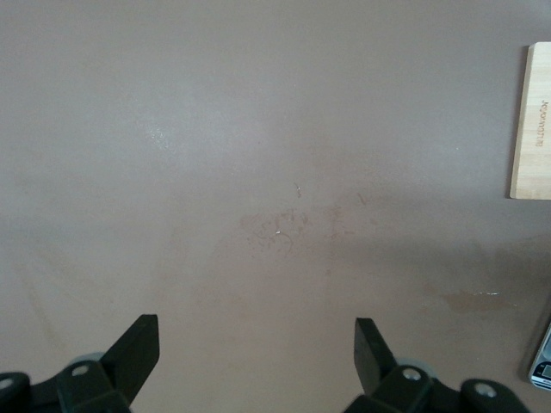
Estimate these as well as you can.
Out of pixel (306, 387) and pixel (388, 98), the one further from the camera is pixel (306, 387).
Looking through the camera, pixel (489, 113) is about 0.54m away.
Along the camera's viewing axis, pixel (51, 83) is 0.58m out.
The distance from the camera to pixel (309, 294) is 0.60m.
The estimated distance from pixel (309, 294) to pixel (388, 98) is 0.36m.
The depth of pixel (250, 144) is 0.57m.
Measured from the camera, pixel (277, 285) is 0.60m away.
